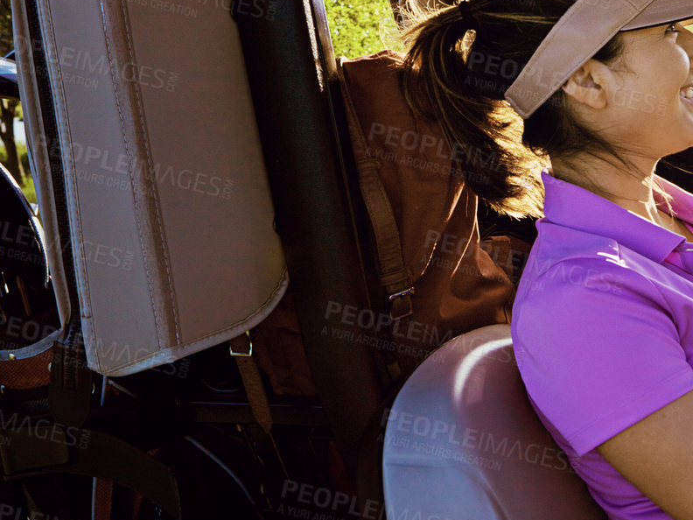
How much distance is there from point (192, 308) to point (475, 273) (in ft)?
1.96

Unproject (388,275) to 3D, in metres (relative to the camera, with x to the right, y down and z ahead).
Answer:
(0.08, 0.03, 1.68)

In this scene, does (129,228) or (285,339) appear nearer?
(129,228)

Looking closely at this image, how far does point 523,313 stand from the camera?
4.51 feet

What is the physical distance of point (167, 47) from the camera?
1.52m

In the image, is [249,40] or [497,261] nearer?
[249,40]

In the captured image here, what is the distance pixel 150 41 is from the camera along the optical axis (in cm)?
150

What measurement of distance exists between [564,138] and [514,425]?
1.67 feet

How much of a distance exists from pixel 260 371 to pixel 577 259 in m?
0.71

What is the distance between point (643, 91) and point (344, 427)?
790 millimetres

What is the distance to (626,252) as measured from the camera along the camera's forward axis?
4.59 ft

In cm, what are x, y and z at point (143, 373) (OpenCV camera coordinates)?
(-38, 21, 187)

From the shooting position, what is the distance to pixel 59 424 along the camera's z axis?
5.98 feet

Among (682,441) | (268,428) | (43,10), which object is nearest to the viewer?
(682,441)

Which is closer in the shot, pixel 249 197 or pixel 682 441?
pixel 682 441

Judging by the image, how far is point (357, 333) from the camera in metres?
1.65

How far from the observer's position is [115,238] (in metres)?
1.52

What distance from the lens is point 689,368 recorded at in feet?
4.11

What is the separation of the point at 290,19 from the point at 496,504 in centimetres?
86

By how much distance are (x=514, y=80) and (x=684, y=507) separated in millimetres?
752

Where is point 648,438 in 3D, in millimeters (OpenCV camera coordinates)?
(409, 241, 1237)

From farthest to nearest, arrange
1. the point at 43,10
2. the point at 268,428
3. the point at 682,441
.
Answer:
the point at 268,428, the point at 43,10, the point at 682,441

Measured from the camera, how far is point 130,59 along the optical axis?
4.85 feet
